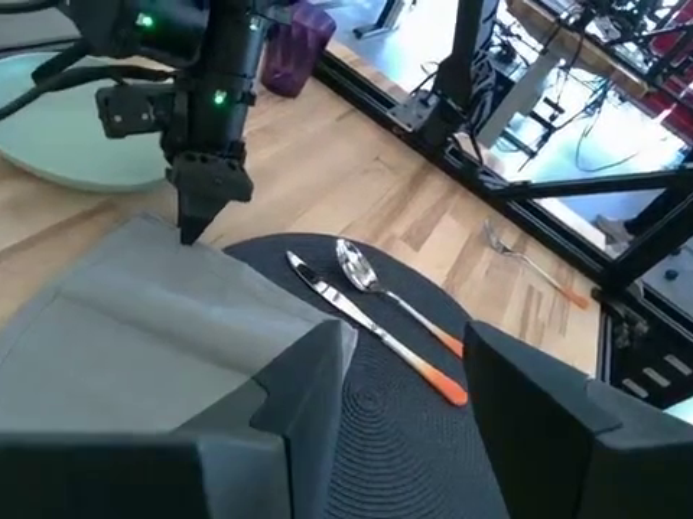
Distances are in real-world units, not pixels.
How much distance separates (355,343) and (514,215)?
424mm

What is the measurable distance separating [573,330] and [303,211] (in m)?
0.408

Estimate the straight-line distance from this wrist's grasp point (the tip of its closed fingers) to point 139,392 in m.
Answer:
0.296

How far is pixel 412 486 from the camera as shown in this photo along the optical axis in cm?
38.4

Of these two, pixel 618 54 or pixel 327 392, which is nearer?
pixel 327 392

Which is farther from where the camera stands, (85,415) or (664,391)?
(664,391)

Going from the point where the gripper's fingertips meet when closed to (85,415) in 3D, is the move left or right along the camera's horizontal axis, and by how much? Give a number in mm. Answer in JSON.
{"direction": "left", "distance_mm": 189}

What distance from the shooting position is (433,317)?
52.7cm

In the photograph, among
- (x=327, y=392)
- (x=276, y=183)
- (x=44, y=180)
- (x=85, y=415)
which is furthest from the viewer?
(x=276, y=183)

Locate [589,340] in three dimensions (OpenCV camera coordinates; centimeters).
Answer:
(34.2, 11.5, 63.7)

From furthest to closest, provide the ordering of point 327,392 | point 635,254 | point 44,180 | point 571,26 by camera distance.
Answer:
point 571,26
point 635,254
point 44,180
point 327,392

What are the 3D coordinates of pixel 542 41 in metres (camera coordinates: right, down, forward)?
(0.727, -0.811, 1.696)

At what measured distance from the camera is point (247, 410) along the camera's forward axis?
64mm

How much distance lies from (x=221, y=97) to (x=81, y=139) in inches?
7.81

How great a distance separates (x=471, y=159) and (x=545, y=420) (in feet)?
2.428

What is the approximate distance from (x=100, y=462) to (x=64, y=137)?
0.513 metres

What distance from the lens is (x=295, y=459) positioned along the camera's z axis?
0.061m

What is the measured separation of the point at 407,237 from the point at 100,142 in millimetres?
362

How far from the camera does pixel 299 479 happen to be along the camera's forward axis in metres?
0.064

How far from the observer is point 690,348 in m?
0.726

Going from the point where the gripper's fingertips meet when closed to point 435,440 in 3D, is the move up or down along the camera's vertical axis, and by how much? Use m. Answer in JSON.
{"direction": "down", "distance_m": 0.146}

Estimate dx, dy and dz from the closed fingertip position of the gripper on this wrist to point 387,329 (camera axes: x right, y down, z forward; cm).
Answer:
(2.8, 5.3, 37.6)

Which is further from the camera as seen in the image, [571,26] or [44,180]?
[571,26]

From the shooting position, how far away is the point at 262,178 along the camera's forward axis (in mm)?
556

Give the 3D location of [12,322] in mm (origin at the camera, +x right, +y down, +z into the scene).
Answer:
(-235, 44, 337)

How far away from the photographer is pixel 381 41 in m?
2.733

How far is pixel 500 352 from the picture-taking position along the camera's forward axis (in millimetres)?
84
